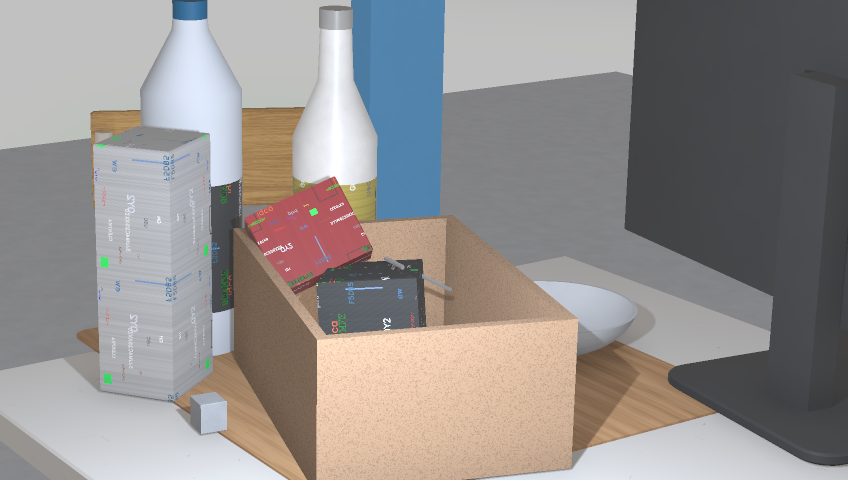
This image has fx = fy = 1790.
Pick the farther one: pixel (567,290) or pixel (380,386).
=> pixel (567,290)
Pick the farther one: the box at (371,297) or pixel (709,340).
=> pixel (709,340)
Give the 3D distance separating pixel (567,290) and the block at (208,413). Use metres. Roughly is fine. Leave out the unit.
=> 0.4
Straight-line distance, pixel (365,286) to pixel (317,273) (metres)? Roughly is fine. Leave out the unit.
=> 0.1
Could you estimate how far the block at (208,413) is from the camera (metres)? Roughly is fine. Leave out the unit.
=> 1.4
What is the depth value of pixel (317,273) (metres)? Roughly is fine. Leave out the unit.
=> 1.5
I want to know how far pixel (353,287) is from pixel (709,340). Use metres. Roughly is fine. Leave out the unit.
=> 0.4
